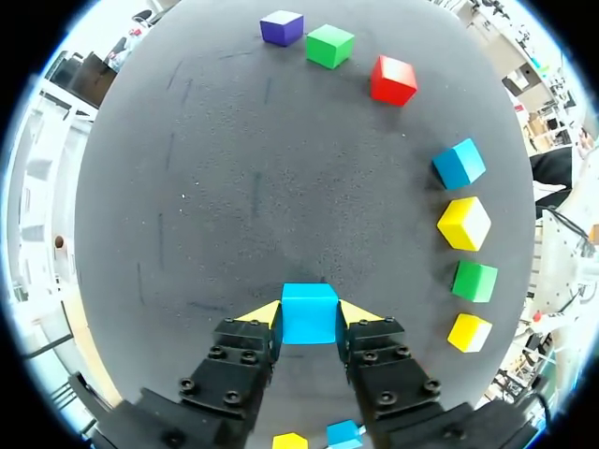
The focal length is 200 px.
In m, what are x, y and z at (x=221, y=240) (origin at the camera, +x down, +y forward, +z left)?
(0.009, 0.130, 0.062)

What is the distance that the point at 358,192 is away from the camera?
0.437ft

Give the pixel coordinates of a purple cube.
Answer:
(281, 27)

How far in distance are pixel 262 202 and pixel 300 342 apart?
0.307ft

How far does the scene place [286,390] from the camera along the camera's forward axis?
13.3 cm

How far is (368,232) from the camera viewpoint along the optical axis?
13.3cm

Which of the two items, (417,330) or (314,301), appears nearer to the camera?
(314,301)

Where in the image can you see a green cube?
(330, 46)

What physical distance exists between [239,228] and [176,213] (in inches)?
2.23

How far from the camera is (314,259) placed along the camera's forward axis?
0.132m

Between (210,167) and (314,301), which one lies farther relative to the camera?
(210,167)

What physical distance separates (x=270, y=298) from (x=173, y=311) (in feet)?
0.299

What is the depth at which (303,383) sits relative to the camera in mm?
133

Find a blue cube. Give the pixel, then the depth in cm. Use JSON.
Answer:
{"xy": [310, 313], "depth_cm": 10.0}

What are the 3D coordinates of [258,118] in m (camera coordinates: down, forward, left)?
(-0.085, 0.131, 0.038)

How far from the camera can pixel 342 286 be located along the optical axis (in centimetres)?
13.3

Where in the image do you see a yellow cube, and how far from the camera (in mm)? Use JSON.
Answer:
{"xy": [464, 223], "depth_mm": 105}

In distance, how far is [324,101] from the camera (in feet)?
0.434

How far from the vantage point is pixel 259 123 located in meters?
0.131

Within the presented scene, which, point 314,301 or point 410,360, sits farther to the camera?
point 314,301

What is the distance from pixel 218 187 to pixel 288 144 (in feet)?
0.195

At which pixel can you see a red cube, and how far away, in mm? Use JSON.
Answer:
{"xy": [392, 79], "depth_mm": 104}
